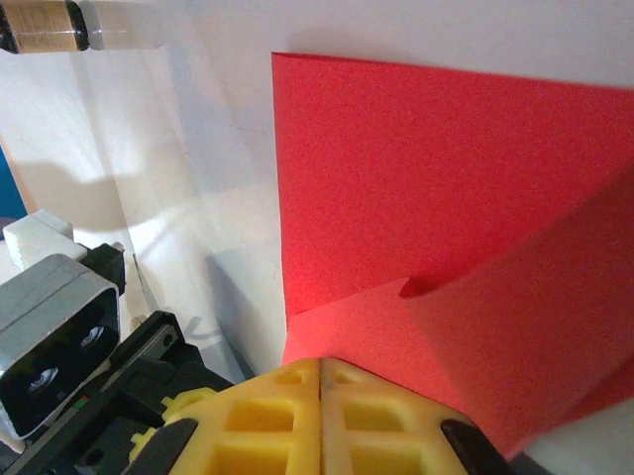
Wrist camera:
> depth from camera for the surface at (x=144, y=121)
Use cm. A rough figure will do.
Approximately 25 centimetres.
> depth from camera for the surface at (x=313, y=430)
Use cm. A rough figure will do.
Approximately 6 centimetres.
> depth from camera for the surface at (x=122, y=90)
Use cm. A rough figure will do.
Approximately 29 centimetres.
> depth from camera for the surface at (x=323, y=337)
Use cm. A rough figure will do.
Approximately 10 centimetres.
